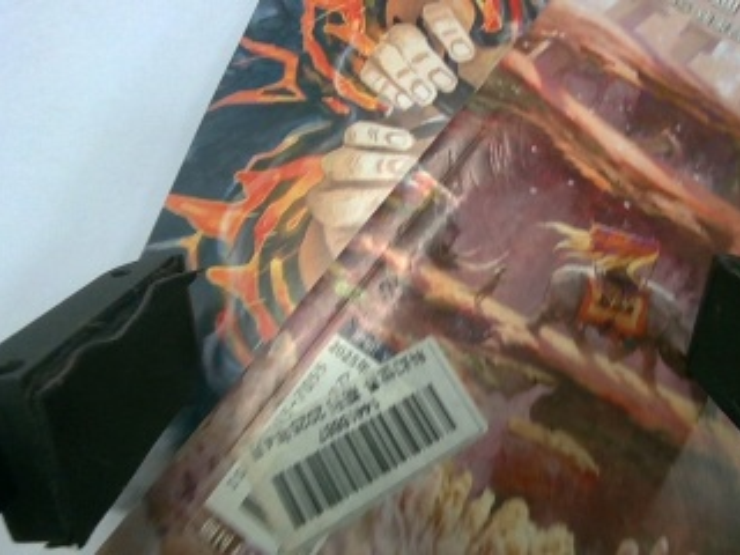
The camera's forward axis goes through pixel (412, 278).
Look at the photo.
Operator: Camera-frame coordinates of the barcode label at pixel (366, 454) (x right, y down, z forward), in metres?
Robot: (-0.008, 0.032, 0.091)
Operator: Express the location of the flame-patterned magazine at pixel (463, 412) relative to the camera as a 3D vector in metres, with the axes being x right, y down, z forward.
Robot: (0.010, 0.025, 0.093)
